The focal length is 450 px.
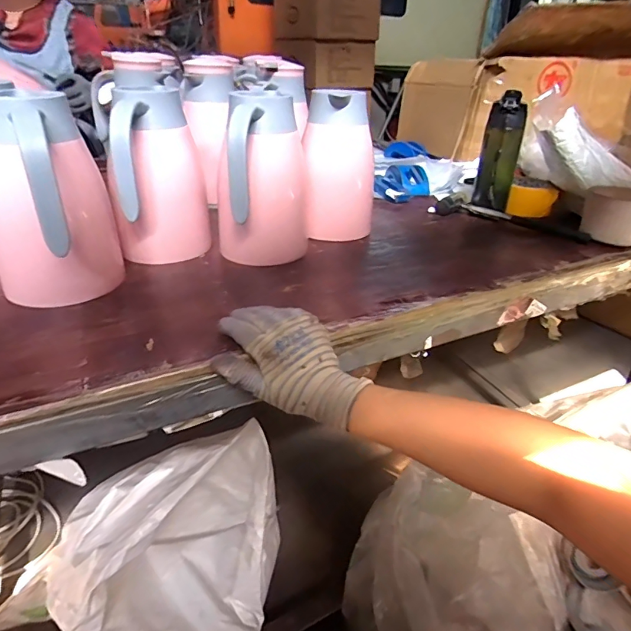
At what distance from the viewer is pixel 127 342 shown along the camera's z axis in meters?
0.48

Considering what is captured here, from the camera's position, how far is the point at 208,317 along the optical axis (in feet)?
1.76

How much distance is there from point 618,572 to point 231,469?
0.76 m

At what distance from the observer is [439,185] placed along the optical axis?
3.484 feet

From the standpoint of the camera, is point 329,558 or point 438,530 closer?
point 438,530

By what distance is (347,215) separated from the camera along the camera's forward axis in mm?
765

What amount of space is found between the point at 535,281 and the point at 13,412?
647 mm

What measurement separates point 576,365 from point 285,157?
5.257 ft

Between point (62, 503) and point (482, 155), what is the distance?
124.0cm

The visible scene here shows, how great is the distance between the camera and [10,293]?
546 mm

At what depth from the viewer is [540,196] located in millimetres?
881

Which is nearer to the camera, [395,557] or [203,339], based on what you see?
[203,339]

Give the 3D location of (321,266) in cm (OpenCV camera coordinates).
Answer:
(0.9, -7.4, 67.1)

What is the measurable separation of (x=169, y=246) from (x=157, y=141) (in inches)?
5.63

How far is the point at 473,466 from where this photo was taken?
1.202 feet

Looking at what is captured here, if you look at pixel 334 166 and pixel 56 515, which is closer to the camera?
pixel 334 166

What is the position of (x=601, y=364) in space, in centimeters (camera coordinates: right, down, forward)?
(114.7, 19.4, 180.0)

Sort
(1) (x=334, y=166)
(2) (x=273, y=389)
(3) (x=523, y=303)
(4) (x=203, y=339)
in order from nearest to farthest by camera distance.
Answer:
1. (2) (x=273, y=389)
2. (4) (x=203, y=339)
3. (3) (x=523, y=303)
4. (1) (x=334, y=166)

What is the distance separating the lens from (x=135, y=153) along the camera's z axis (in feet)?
1.88

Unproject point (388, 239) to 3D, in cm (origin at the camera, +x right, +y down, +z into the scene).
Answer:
(12.7, -13.4, 77.8)

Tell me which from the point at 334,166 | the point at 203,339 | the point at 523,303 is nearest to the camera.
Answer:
the point at 203,339

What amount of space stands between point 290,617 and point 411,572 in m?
0.28

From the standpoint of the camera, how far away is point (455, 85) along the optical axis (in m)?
1.13
